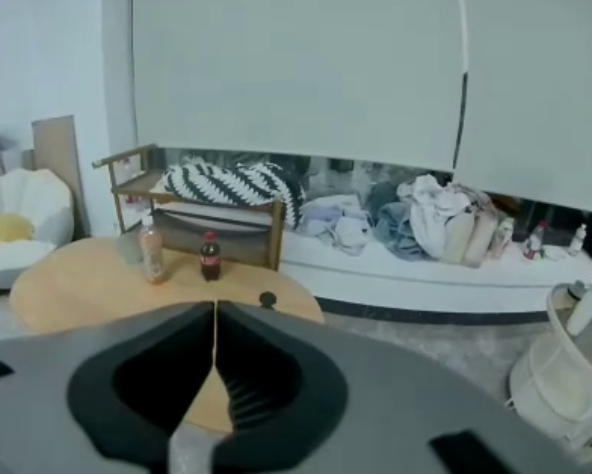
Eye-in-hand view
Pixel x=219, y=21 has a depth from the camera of 74.3 centimetres.
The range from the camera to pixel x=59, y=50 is 57.7 centimetres.
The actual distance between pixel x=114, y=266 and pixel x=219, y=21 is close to 118.5 centimetres.
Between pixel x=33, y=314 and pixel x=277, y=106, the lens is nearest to pixel x=33, y=314.
